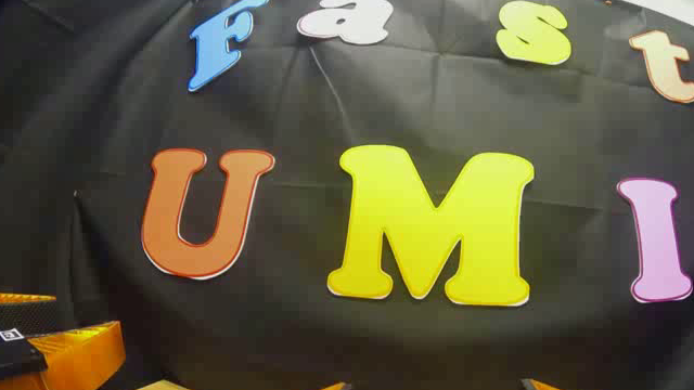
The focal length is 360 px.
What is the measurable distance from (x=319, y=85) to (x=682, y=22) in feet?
3.911

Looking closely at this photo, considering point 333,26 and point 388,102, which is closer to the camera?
point 388,102

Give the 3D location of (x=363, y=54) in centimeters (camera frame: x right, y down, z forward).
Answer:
(1.9, -36.4, 73.4)

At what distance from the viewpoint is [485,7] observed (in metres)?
0.735

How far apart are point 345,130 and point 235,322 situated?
0.474 metres

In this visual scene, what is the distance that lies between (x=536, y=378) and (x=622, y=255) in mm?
324

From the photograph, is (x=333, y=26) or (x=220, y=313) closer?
(x=220, y=313)

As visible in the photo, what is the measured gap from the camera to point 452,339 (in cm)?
52.6

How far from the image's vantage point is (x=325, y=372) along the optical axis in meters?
0.572

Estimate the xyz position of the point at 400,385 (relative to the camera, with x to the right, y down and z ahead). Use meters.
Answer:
(0.079, 0.394, 0.541)

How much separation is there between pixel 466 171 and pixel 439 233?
5.48 inches

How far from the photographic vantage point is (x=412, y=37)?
2.436 ft

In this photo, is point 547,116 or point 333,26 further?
point 333,26

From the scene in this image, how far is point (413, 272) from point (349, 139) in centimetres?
31.2

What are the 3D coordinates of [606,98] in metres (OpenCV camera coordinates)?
(0.571, -0.283, 0.604)

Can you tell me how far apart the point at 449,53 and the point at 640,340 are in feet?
2.724

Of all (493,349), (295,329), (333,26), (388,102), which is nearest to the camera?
(493,349)

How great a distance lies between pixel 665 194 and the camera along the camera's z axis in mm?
494

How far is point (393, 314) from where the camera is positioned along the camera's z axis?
1.829 feet

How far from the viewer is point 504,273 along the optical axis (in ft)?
1.738

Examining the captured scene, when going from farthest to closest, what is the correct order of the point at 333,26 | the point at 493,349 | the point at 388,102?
the point at 333,26, the point at 388,102, the point at 493,349

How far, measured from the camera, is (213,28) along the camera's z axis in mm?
856

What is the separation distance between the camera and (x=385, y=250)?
590 mm
